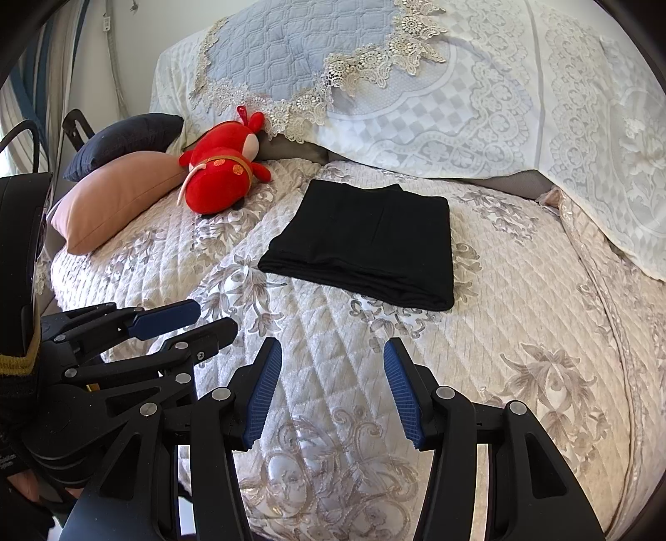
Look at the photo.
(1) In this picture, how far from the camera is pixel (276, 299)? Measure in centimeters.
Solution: 25.4 centimeters.
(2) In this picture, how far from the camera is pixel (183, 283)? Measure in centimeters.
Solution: 29.5 centimeters.
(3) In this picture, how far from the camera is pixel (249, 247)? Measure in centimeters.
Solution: 34.2 centimeters.
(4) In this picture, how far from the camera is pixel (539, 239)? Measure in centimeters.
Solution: 28.9 centimeters.
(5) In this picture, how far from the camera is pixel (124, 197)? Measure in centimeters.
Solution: 39.7 centimeters.
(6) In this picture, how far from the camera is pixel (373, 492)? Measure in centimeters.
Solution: 12.0 centimeters.
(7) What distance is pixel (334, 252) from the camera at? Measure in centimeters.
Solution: 26.5 centimeters.
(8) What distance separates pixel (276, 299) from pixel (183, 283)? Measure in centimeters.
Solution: 14.4 centimeters.
